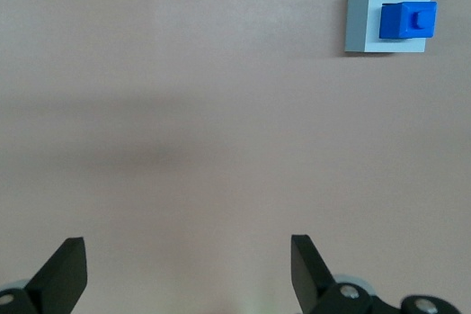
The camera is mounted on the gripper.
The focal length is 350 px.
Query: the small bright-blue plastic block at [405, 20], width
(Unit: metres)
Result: 0.047
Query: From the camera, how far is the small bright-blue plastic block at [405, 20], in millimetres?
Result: 463
